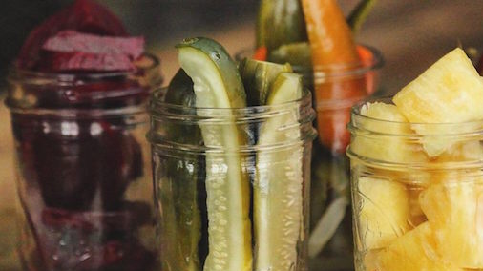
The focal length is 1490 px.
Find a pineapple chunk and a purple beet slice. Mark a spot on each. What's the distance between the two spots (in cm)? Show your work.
Pineapple chunk: at (451, 100), depth ≈ 62.0 cm
Purple beet slice: at (94, 44), depth ≈ 74.9 cm
Difference across the image ≈ 16.9 cm
Depth difference = 74.9 - 62.0 = 12.9 cm
Total distance = √(difference across the image² + depth difference²) = √(16.9² + 12.9²) = 21.3 cm
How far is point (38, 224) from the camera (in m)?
0.755
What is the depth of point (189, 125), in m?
0.659
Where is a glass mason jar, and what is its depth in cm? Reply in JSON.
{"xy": [333, 157], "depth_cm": 75.9}
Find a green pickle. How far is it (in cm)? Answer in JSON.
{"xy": [278, 188], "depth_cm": 65.9}
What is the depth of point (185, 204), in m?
0.659
